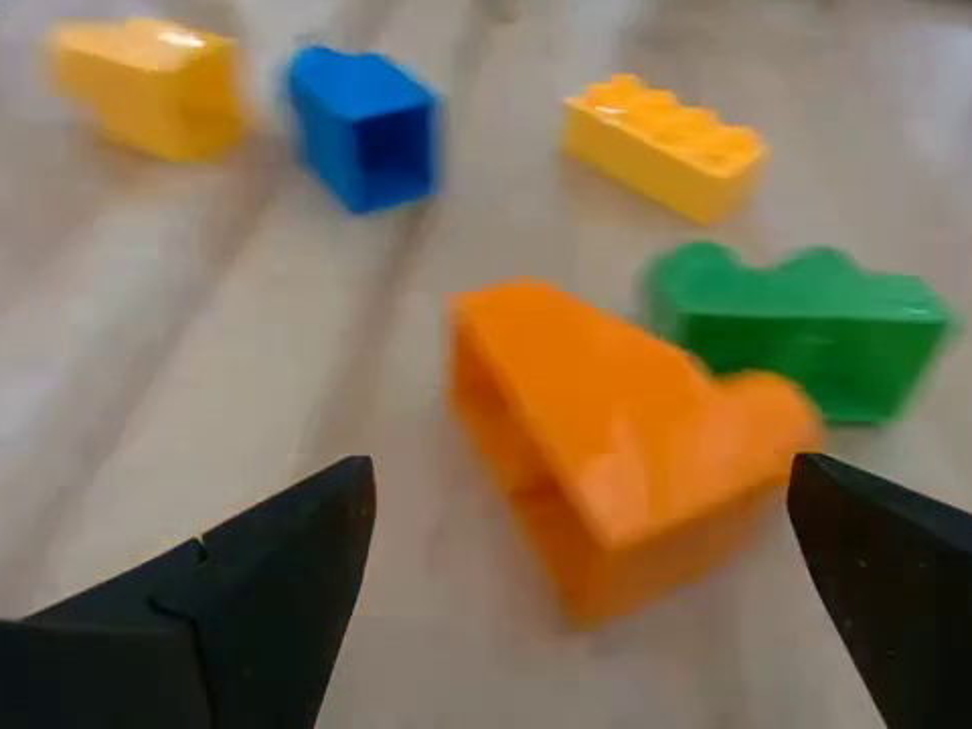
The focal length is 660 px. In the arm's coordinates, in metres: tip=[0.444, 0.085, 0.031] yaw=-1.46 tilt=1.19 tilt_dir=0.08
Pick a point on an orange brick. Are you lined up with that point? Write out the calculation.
Orange brick: pixel (618, 438)
Where the gripper would land if lowered vertically: (581, 479)
Error right in the picture ≈ 0.006 m
Error up in the picture ≈ 0.006 m
Picture right, in the arm's axes = (cos(yaw), sin(yaw)) = (cos(-1.46), sin(-1.46)) = (0.111, -0.994)
Picture up, in the arm's axes = (-sin(yaw), cos(yaw)) = (0.994, 0.111)
Move = error right * picture right + error up * picture up = 0.006 * (0.111, -0.994) + 0.006 * (0.994, 0.111) = (0.007, -0.005) m
Goal = tip + move = (0.444, 0.085) + (0.007, -0.005) = (0.451, 0.080) m
Distance to move = sqrt(0.007^2 + (-0.005)^2) = 0.009 m
Lined up (within 0.02 m)? 0.009 < 0.02, so yes
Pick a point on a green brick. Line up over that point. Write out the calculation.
Green brick: pixel (798, 322)
Where the gripper would land if lowered vertically: (581, 479)
Error right in the picture ≈ 0.049 m
Error up in the picture ≈ 0.042 m
Picture right, in the arm's axes = (cos(yaw), sin(yaw)) = (cos(-1.46), sin(-1.46)) = (0.111, -0.994)
Picture up, in the arm's axes = (-sin(yaw), cos(yaw)) = (0.994, 0.111)
Move = error right * picture right + error up * picture up = 0.049 * (0.111, -0.994) + 0.042 * (0.994, 0.111) = (0.047, -0.044) m
Goal = tip + move = (0.444, 0.085) + (0.047, -0.044) = (0.491, 0.041) m
Distance to move = sqrt(0.047^2 + (-0.044)^2) = 0.064 m
Lined up before moving (within 0.02 m)? 0.064 >= 0.02, so no
